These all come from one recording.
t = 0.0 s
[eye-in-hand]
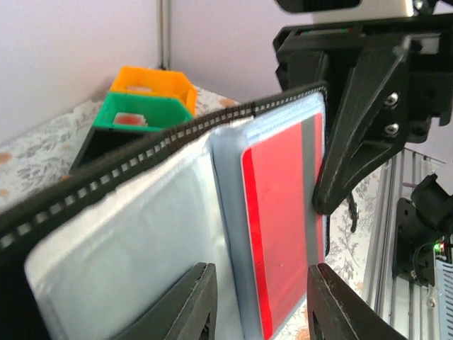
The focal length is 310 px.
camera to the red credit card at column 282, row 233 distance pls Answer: 0.118 m
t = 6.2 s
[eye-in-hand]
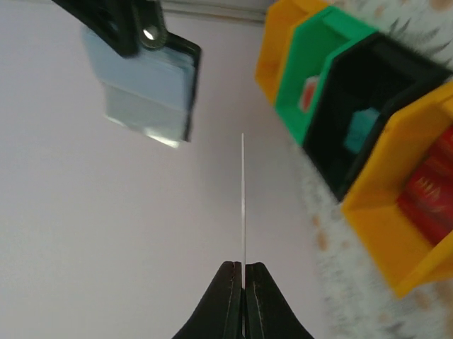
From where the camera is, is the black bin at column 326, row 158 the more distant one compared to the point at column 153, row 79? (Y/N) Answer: Y
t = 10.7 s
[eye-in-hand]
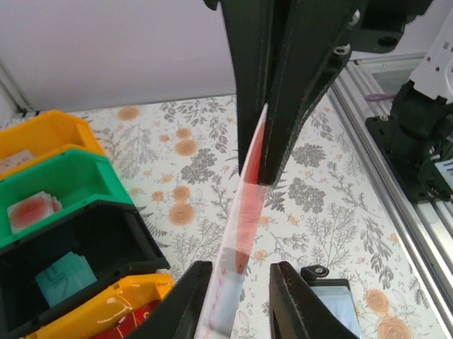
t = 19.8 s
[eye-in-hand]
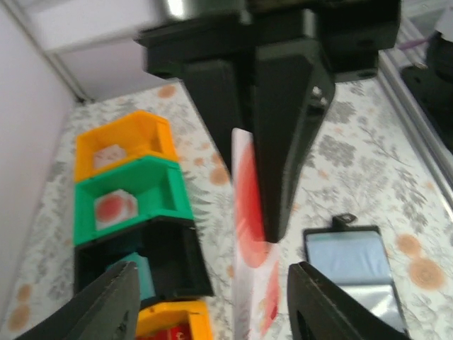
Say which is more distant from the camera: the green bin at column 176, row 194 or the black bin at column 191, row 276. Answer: the green bin
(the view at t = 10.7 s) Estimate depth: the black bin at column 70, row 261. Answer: 0.431 m
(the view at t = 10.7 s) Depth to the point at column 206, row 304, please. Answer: 0.080 m
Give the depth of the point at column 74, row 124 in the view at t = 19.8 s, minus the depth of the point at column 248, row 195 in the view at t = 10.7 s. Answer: 0.636 m
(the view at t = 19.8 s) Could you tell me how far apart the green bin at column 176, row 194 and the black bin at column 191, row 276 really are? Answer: 0.143 m
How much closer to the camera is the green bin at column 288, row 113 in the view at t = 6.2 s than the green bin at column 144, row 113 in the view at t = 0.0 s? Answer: 0.163 m
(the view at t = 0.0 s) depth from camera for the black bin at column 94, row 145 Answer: 0.560 m
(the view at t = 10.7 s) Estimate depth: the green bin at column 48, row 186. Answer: 0.496 m
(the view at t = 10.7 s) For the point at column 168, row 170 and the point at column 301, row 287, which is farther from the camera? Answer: the point at column 168, row 170
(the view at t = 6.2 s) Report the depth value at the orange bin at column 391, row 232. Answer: 0.342 m
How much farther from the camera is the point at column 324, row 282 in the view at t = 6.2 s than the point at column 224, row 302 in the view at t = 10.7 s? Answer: 0.469 m
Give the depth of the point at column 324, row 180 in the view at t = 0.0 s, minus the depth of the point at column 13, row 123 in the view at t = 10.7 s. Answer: -0.534 m
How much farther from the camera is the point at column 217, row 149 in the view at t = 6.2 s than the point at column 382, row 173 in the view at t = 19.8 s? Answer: 0.121 m
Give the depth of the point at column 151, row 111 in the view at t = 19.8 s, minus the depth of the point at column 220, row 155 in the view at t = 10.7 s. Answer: 0.133 m
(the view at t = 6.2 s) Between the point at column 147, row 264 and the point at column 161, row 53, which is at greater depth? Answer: the point at column 147, row 264
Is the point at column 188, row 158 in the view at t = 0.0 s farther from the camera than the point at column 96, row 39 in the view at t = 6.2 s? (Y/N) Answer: N
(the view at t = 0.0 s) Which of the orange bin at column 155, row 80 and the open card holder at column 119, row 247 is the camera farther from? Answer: the orange bin
